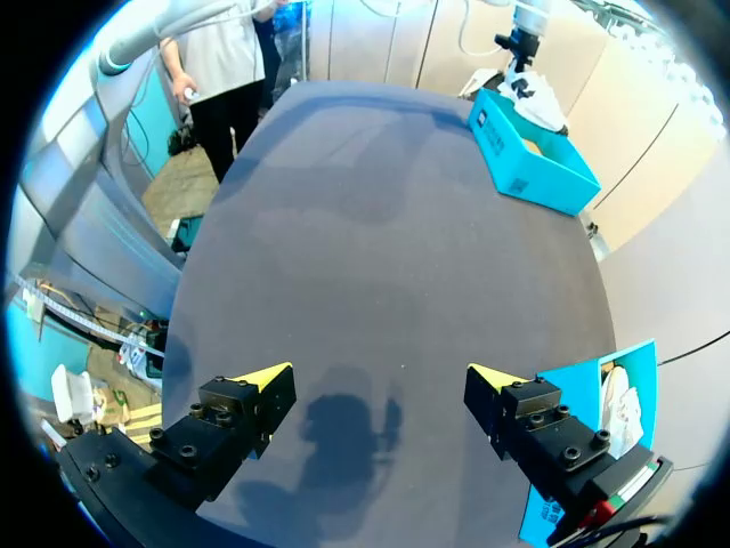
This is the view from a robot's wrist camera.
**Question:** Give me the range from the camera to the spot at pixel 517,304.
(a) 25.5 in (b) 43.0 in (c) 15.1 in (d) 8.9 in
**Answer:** (c) 15.1 in

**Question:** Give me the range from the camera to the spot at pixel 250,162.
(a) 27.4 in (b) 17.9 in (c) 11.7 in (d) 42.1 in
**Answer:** (b) 17.9 in

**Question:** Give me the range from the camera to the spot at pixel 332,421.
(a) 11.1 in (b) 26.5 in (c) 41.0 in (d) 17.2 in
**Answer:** (a) 11.1 in

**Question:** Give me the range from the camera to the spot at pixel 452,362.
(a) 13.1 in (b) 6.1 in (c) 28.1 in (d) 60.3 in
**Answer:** (a) 13.1 in

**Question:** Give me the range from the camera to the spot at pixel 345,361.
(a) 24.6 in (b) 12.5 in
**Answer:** (b) 12.5 in

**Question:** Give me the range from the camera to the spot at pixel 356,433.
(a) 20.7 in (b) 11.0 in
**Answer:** (b) 11.0 in

